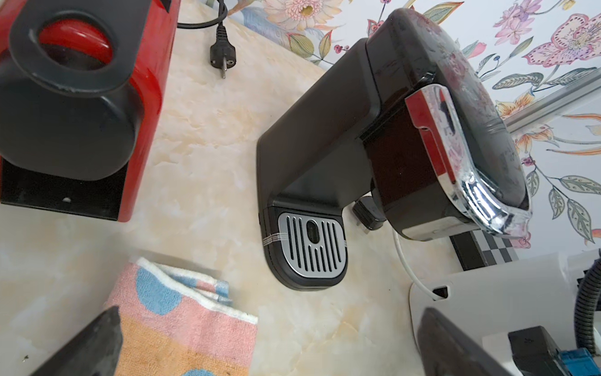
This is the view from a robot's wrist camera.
1. Which of the black coffee machine at 383,153 or the red coffee machine at 78,54 is the shorter distance from the camera? Answer in JSON.
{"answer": "red coffee machine"}
2. How far is the folded towel at 181,341 from where the picture was taken (m)? Answer in JSON.
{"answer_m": 0.235}
3. closest to cam between the point at 212,274 and the point at 35,211? Answer in JSON.
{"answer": "point at 35,211"}
4. the camera and the point at 179,325 less than 0.3 metres apart? Answer in JSON.
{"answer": true}
